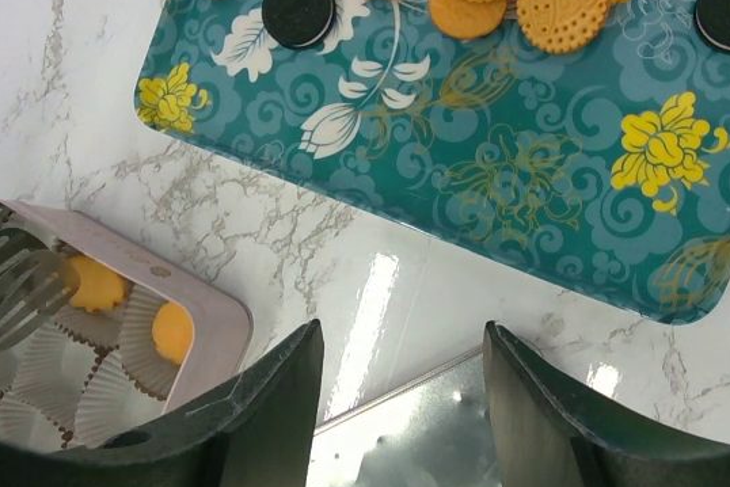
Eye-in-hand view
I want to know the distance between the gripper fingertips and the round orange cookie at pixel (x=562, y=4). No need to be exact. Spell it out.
Twenty-two centimetres
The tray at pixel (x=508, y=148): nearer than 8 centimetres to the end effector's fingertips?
No
